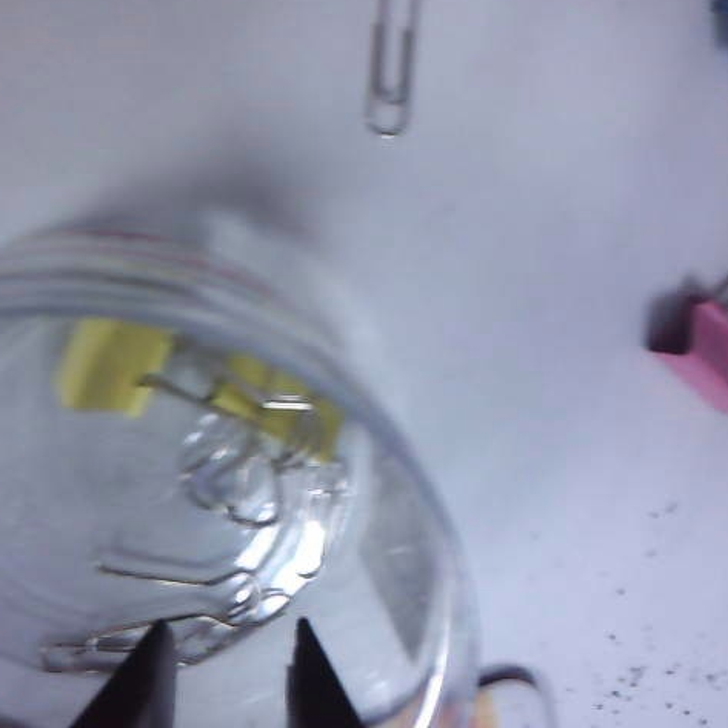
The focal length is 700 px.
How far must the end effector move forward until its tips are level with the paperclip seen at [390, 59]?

8.1 cm

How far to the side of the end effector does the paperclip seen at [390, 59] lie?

2.3 cm right

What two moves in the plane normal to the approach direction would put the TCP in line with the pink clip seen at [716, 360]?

9.5 cm right, 0.3 cm up

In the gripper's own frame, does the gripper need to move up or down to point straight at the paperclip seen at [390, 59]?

up

